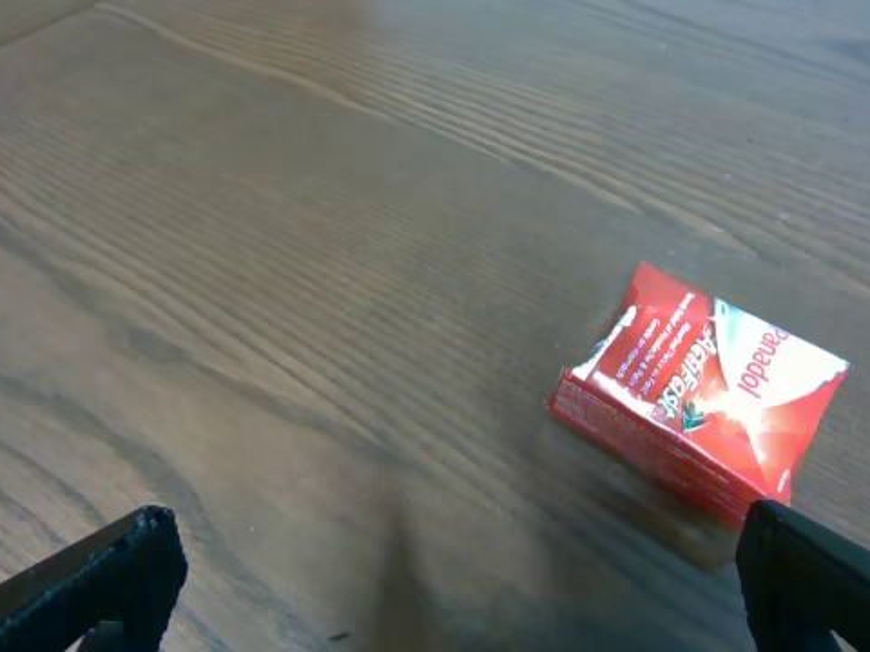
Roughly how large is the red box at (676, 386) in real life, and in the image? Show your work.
Actual span ≈ 7.5 cm
Edges: (595, 346), (803, 450)
Span in the image = sqrt((803 - 595)^2 + (450 - 346)^2) = 233 px
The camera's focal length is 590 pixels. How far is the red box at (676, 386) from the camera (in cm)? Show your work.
Distance = focal length * actual span / span in the image = 590 * 7.5 / 233 = 19.0 cm
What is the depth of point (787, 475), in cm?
18.9
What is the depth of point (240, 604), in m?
0.193
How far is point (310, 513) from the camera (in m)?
0.211
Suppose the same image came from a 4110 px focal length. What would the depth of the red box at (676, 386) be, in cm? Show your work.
Distance = focal length * actual span / span in the image = 4110 * 7.5 / 233 = 132.3 cm
